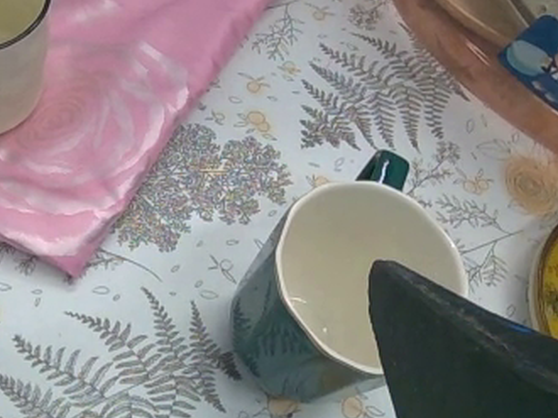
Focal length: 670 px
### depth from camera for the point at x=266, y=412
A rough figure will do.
Roughly 0.35 m.

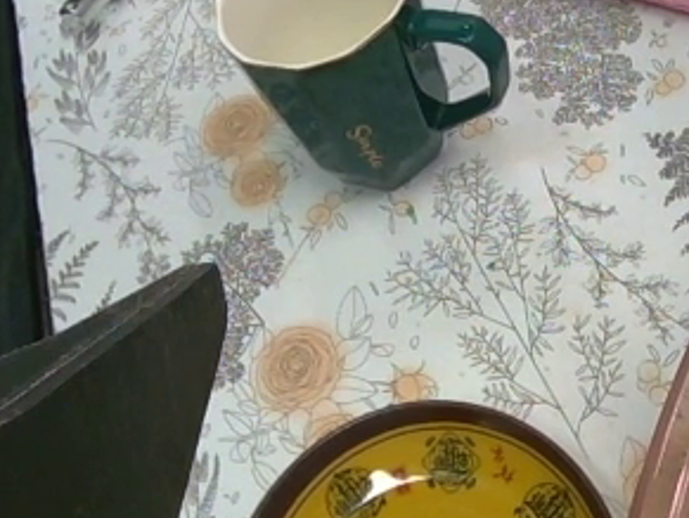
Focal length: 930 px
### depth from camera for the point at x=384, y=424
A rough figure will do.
Roughly 0.37 m.

